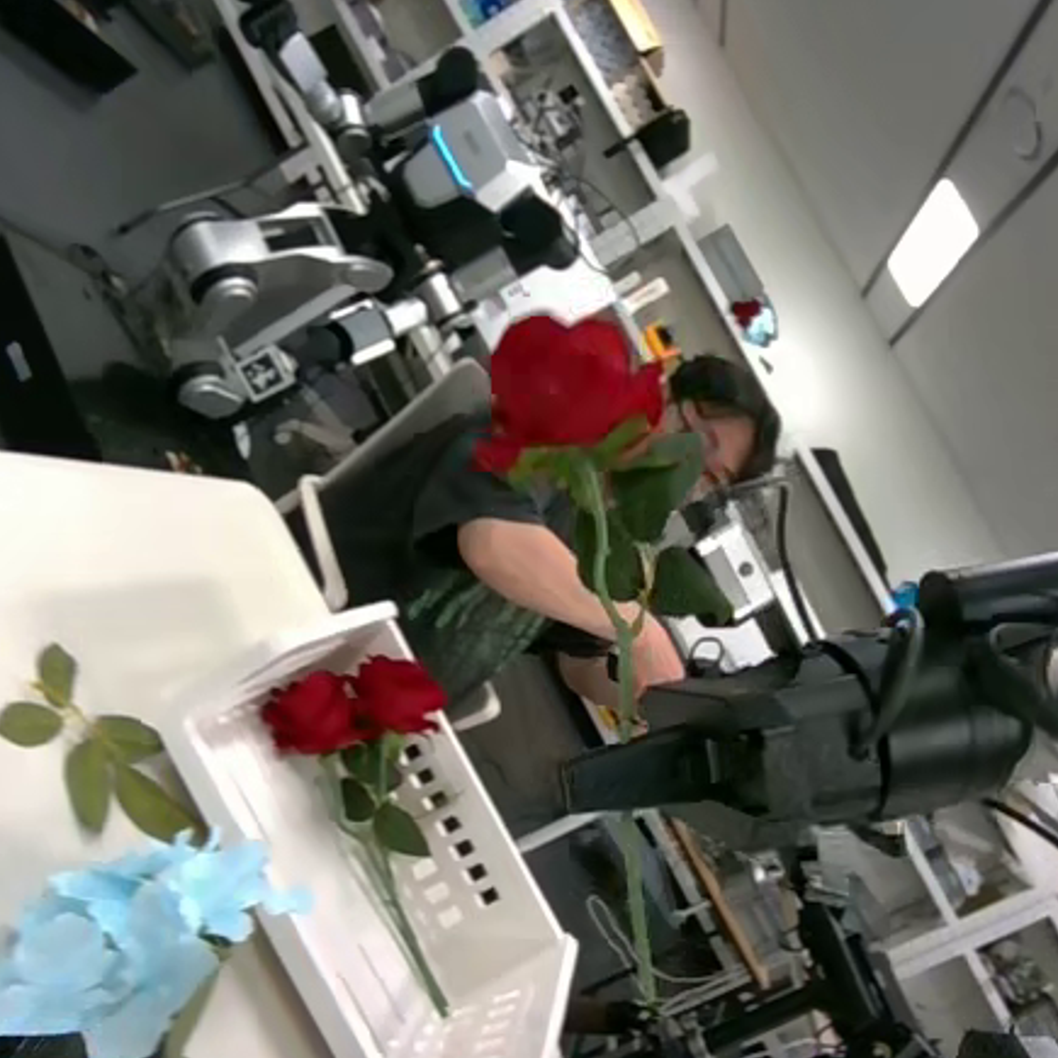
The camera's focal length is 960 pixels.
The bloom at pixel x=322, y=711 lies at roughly 30.1 inches from the camera.
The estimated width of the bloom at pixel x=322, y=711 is 2.7 inches.
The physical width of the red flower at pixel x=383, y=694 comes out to 3.0 inches.
